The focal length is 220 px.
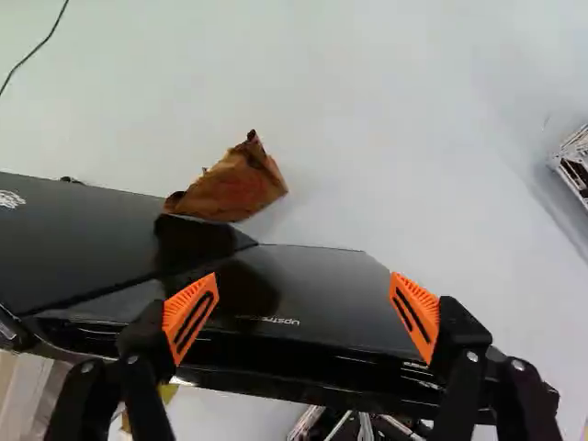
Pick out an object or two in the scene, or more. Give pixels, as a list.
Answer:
- black panel [317, 280]

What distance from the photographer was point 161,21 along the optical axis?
1.055 metres

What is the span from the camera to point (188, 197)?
2.330 feet

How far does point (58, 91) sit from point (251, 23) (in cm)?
110.7

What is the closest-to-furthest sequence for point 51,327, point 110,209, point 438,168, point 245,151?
1. point 51,327
2. point 110,209
3. point 245,151
4. point 438,168

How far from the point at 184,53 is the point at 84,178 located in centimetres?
82.0

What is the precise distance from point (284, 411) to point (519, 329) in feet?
3.569

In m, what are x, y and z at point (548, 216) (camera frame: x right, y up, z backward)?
(1.023, 0.055, -0.881)

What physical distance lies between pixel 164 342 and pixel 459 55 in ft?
4.415

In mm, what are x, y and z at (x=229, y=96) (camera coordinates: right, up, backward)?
(-343, 628, -1028)

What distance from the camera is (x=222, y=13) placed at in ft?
3.347

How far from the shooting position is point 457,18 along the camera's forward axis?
0.902 m

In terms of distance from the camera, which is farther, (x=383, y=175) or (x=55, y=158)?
(x=55, y=158)

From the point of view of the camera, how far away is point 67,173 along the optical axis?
3.749 ft

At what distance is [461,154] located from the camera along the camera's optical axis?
3.010 feet

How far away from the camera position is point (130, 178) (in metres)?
1.102

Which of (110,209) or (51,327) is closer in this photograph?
(51,327)

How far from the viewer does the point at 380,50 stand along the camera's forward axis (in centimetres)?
94.4
